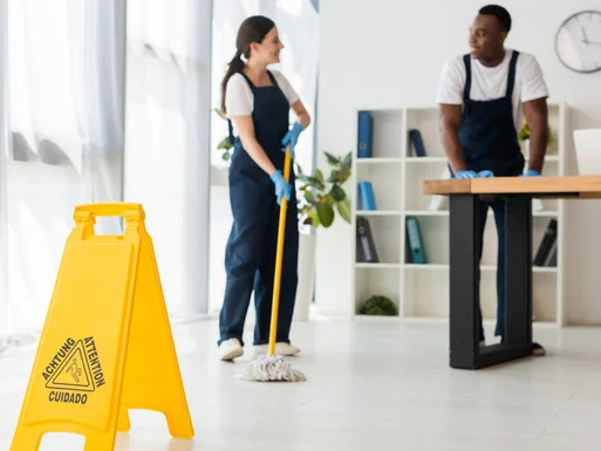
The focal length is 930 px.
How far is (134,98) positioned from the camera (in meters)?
4.32

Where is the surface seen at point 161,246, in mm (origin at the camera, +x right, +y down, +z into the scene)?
(-687, 104, 4568)

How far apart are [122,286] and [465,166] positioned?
6.82 ft

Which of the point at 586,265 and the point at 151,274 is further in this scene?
the point at 586,265

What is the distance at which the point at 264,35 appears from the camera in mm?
3345

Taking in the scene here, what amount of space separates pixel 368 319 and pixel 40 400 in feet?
12.0

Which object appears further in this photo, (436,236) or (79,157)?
(436,236)

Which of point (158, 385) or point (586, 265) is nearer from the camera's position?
point (158, 385)

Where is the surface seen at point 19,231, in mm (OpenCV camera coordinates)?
(-1079, 22, 3562)

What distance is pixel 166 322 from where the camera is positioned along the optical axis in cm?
196

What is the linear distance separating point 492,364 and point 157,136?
6.86 ft

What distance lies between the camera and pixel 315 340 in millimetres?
4119

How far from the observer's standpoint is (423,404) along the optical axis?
246 centimetres

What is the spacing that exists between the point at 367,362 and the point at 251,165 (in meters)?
0.83

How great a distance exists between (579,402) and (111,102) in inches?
96.3

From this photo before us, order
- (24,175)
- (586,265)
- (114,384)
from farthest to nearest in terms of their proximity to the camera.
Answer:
(586,265) > (24,175) > (114,384)

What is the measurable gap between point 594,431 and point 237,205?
63.8 inches

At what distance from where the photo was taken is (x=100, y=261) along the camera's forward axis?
71.8 inches

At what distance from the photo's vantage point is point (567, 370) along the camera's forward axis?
3.18 metres

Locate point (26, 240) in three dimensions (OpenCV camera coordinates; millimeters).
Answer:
(-1063, 59, 3597)

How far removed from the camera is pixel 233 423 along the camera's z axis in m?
2.17

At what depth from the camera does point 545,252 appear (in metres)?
5.00

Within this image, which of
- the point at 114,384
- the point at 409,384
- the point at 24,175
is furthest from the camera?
the point at 24,175
